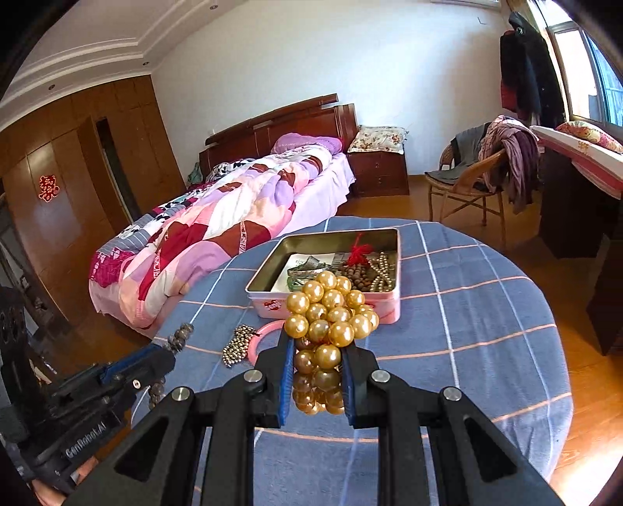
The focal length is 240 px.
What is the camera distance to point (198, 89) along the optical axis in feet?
7.30

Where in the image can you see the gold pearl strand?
[331,315]

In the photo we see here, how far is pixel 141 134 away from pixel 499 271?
3.86m

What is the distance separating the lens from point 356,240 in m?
0.35

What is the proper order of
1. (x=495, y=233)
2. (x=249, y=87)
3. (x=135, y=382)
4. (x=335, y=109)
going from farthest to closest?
1. (x=249, y=87)
2. (x=335, y=109)
3. (x=495, y=233)
4. (x=135, y=382)

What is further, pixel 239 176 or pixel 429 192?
pixel 239 176

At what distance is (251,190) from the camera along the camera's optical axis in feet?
3.33

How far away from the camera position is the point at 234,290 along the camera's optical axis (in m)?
0.39

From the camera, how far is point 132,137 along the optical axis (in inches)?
85.67

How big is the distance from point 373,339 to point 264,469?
17.9 centimetres

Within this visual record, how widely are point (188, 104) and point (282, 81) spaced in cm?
148.1

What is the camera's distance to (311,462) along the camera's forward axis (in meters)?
0.15

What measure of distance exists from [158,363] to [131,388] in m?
0.03

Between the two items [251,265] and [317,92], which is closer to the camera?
[251,265]

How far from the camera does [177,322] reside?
0.35m

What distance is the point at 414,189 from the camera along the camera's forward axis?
2.09m

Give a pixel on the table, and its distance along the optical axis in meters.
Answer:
(487, 311), 0.222 meters

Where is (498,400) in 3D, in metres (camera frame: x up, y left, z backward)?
(-0.117, -0.162, -0.138)

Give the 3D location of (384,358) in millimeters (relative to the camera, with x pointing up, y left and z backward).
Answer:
(-94, -73, -228)
